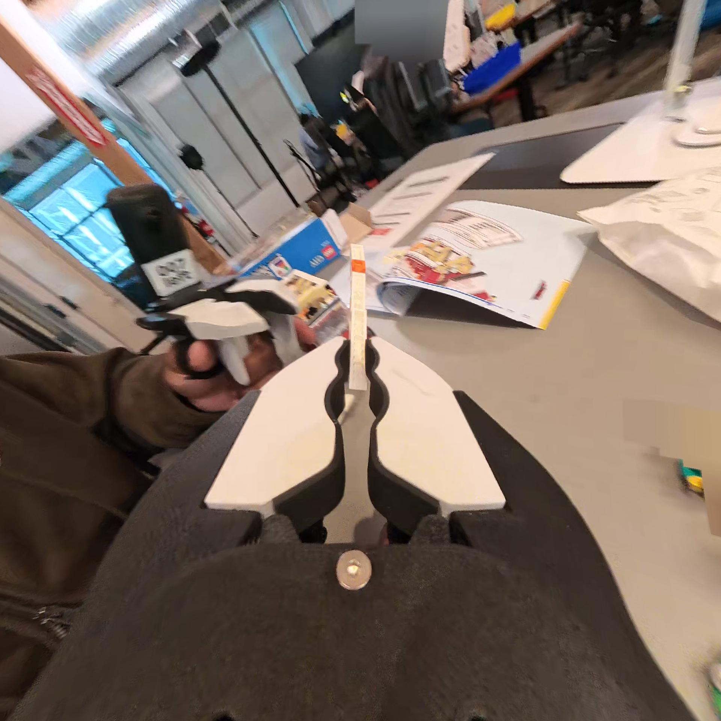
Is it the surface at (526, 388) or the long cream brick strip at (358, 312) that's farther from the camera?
The surface at (526, 388).

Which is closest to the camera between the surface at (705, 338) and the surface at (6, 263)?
The surface at (705, 338).

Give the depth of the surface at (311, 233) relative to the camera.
526 millimeters.

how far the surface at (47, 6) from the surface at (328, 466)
5181 millimeters.

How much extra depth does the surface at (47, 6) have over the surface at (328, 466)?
2736 millimeters.

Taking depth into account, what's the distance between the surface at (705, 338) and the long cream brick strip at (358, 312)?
187 millimeters.

